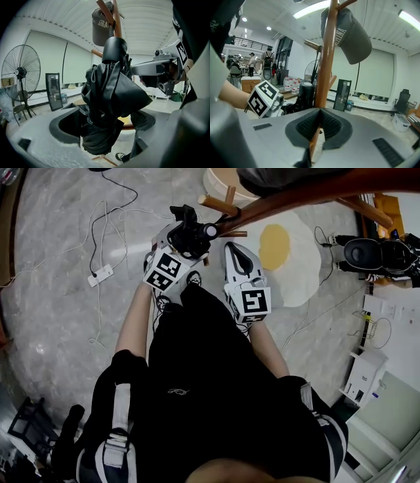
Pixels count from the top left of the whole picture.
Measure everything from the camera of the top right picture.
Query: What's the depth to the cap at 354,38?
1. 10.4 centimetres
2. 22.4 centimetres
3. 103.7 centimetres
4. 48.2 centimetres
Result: 1. 10.4 centimetres
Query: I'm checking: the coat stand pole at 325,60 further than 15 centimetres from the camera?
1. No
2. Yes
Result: 1. No
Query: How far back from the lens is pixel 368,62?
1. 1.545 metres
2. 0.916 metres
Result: 1. 1.545 metres
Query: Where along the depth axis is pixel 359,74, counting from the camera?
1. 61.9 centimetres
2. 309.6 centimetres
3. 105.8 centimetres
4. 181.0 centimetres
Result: 4. 181.0 centimetres
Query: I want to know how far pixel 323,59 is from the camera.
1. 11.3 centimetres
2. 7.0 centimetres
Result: 1. 11.3 centimetres
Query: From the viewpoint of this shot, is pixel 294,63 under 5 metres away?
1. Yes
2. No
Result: 1. Yes
